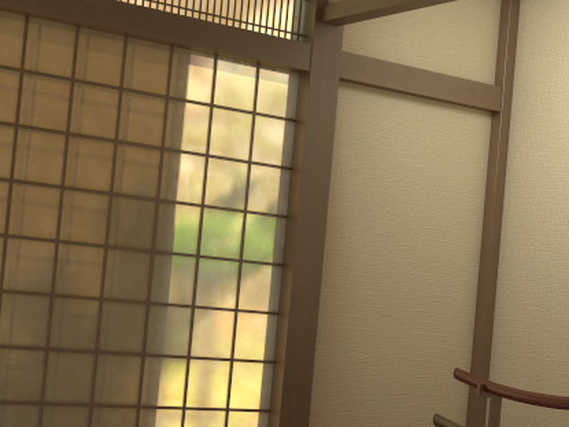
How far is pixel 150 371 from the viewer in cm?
582

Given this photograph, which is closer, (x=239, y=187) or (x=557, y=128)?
(x=239, y=187)

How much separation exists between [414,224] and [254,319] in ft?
3.80

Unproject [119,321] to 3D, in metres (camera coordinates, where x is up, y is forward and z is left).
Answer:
(-0.52, 5.73, 0.78)

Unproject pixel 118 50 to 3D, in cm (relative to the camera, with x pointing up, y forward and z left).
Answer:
(77, 573, 79)

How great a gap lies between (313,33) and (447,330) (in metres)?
1.86

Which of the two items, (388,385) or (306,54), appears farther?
(388,385)

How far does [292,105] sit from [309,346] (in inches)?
49.1

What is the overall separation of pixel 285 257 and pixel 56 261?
128 cm

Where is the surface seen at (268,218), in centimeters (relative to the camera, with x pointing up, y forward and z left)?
(-3, 623, 9)

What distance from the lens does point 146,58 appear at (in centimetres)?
582

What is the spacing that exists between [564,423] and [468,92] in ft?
6.16

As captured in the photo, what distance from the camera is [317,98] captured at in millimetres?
6298

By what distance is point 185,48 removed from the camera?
19.5 feet

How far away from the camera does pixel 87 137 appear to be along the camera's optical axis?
563 centimetres

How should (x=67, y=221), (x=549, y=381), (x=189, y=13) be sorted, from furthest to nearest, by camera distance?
(x=549, y=381)
(x=189, y=13)
(x=67, y=221)

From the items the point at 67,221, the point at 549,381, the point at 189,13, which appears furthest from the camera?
the point at 549,381

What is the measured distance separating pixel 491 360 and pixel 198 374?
189 cm

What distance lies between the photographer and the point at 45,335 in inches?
217

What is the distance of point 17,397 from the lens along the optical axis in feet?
17.8

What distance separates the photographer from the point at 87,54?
18.5 ft

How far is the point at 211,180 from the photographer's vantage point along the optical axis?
19.8 ft
